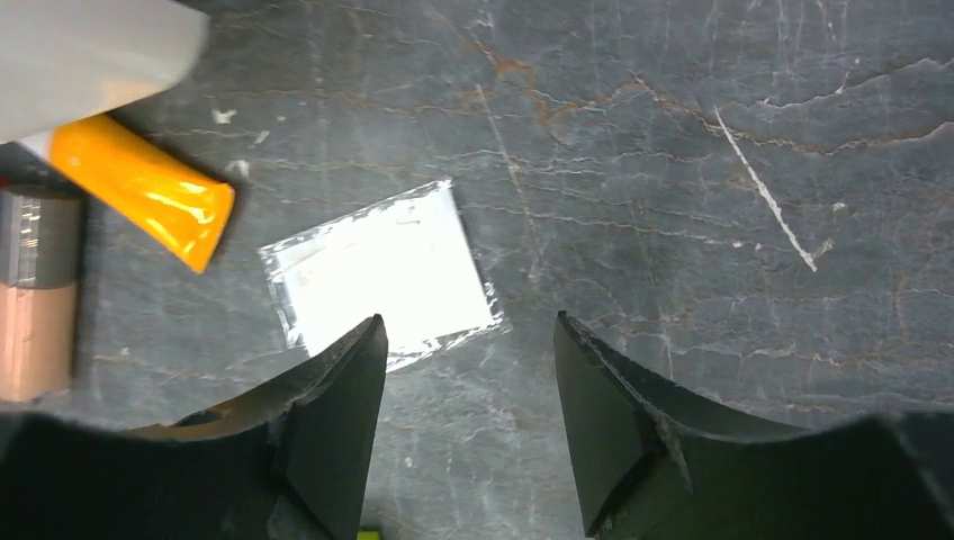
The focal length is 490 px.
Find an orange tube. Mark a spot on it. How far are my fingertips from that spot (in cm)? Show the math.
Where the fingertips would meet: pixel (469, 326), depth: about 15.0 cm
Orange tube: pixel (170, 199), depth: about 22.1 cm
Forward = object depth - fingertip depth = 22.1 - 15.0 = 7.1 cm
Right of the fingertips: about -13.8 cm
Down from the fingertips: about -5.0 cm
Straight-line distance = sqrt(forward^2 + right^2 + down^2) = sqrt(7.1^2 + (-13.8)^2 + (-5.0)^2) = 16.3 cm
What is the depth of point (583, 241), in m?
0.19
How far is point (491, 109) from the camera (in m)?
0.19
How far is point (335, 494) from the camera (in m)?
0.09
